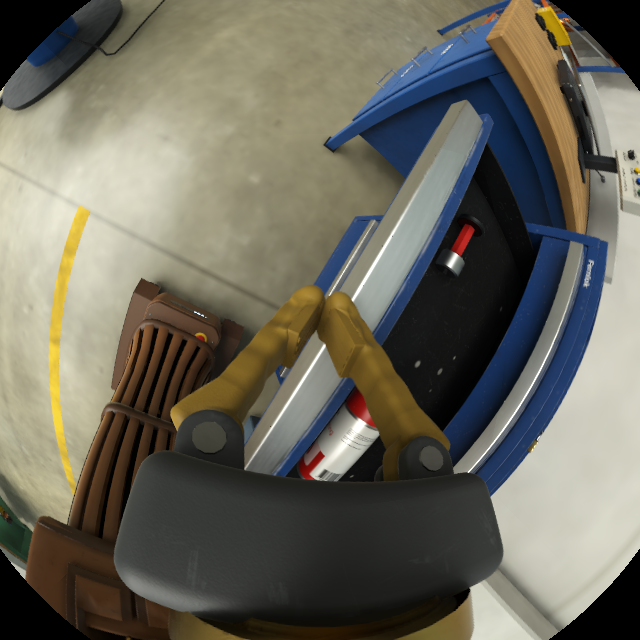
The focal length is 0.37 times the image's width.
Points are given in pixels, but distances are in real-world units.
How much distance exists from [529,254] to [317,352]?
454 millimetres

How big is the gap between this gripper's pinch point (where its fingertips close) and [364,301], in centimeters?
5.3

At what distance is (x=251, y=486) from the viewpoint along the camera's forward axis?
35 mm

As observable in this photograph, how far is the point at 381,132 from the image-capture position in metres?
0.640

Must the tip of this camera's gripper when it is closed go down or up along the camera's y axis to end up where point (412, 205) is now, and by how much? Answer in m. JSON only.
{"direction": "up", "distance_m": 0.084}

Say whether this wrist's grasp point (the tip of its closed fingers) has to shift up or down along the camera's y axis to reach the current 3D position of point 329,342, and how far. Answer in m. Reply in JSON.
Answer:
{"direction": "down", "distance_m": 0.018}

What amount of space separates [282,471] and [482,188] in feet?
1.561

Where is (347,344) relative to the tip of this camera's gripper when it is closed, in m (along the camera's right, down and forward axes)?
(0.012, 0.017, -0.033)

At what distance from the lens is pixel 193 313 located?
750 millimetres

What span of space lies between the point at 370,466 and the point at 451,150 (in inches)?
20.94

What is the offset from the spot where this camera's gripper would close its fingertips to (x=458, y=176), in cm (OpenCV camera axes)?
(13.0, -12.9, 3.2)

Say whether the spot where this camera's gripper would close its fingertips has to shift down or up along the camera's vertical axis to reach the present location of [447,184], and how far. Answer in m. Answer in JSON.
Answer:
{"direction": "up", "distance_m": 0.115}

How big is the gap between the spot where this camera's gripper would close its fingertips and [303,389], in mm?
80

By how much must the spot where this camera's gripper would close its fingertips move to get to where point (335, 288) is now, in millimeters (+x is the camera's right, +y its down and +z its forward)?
(46, -89, 574)

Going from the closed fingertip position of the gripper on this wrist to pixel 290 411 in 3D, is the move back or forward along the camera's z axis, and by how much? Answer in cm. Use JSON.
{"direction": "forward", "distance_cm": 5.2}

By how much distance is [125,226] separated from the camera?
2.176 ft

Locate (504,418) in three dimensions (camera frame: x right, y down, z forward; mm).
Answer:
(232, 124, 217)

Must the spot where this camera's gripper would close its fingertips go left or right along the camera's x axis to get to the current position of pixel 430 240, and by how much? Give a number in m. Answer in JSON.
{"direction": "right", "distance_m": 0.092}

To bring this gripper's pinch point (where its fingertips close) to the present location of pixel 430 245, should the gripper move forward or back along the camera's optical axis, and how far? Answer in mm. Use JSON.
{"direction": "forward", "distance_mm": 42}

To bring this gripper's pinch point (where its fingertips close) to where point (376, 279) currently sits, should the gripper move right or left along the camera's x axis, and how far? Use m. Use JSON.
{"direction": "right", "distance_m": 0.042}
